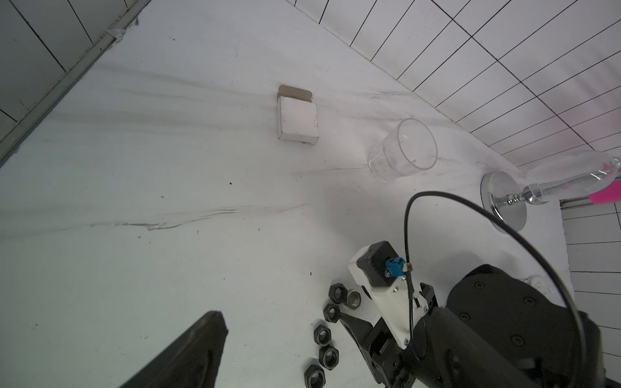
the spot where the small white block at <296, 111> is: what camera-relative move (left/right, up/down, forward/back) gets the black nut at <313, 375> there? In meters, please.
left 0.03m; up 0.34m; forward 0.07m
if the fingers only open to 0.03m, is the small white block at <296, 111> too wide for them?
yep
